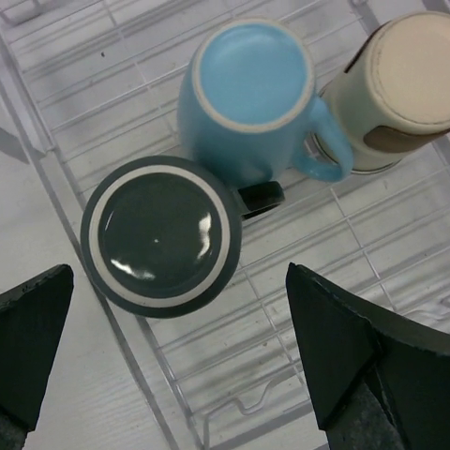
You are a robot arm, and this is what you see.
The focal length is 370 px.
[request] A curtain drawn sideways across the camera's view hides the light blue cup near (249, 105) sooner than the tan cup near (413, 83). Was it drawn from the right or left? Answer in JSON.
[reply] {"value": "left"}
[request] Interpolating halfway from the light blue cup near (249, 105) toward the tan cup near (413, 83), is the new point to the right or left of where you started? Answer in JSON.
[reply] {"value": "right"}
